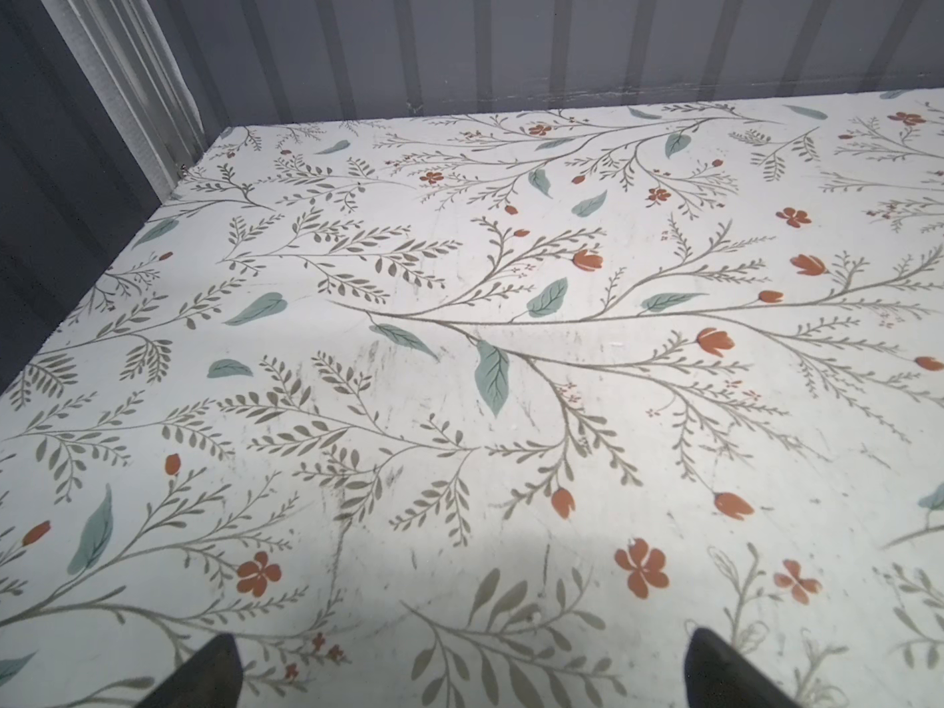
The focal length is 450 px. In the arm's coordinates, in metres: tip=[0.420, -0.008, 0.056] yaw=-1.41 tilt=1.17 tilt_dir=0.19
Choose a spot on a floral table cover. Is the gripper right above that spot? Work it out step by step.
Floral table cover: at (488, 397)
Where the gripper would land: (471, 691)
Gap right in the picture ≈ 0.009 m
Gap up in the picture ≈ 0.100 m
Picture right, in the arm's axes = (cos(yaw), sin(yaw)) = (cos(-1.41), sin(-1.41)) = (0.160, -0.987)
Picture up, in the arm's axes = (-sin(yaw), cos(yaw)) = (0.987, 0.160)
Move = gap right × picture right + gap up × picture up = 0.009 × (0.160, -0.987) + 0.100 × (0.987, 0.160) = (0.100, 0.007) m
New position = tip + move = (0.420, -0.008) + (0.100, 0.007) = (0.520, -0.001) m
Distance to move = √(0.100² + 0.007²) = 0.100 m
Lined up (within 0.02 m)? 0.100 ≥ 0.02, so no
